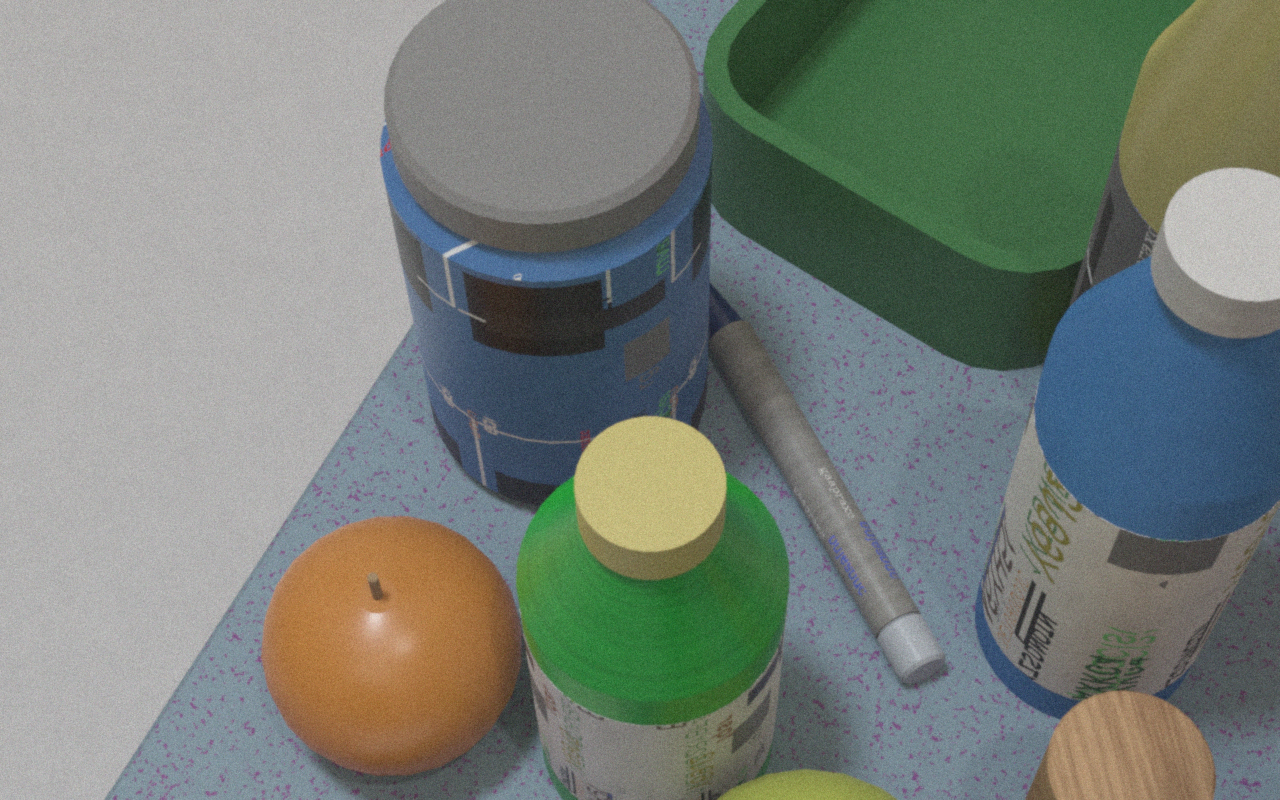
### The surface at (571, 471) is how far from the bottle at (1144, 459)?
around 0.169 meters

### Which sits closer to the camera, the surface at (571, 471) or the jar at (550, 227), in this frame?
the jar at (550, 227)

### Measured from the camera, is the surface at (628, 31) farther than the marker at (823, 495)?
no

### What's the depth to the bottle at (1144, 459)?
around 0.426 meters

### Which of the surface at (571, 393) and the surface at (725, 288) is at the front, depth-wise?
the surface at (571, 393)

